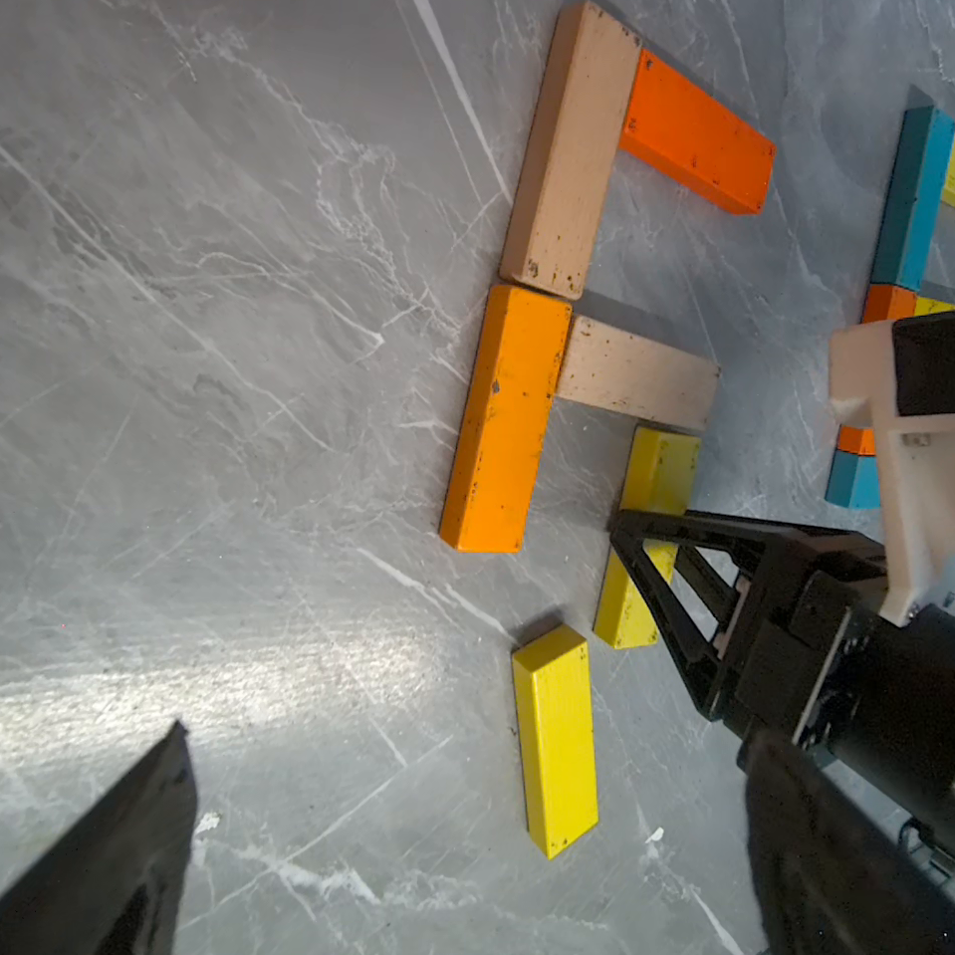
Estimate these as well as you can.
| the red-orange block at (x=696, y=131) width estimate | 0.035m |
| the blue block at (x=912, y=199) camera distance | 0.364m |
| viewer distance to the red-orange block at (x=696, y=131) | 0.260m |
